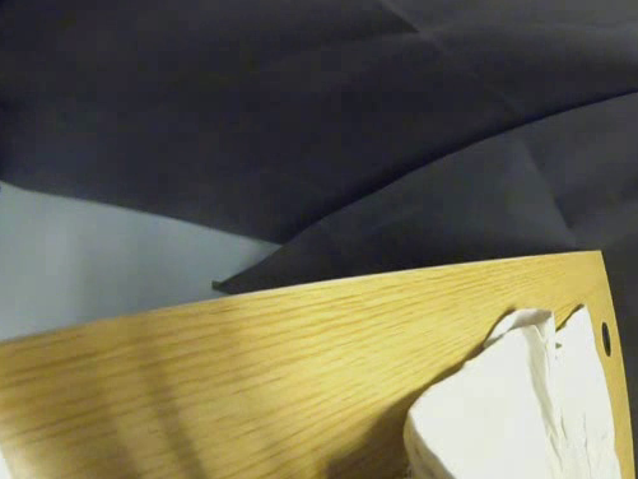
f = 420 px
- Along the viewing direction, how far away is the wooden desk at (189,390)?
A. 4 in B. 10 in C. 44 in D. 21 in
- A
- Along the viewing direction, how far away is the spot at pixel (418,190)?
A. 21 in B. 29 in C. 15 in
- B
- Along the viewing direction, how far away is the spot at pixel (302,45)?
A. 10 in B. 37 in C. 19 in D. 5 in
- C
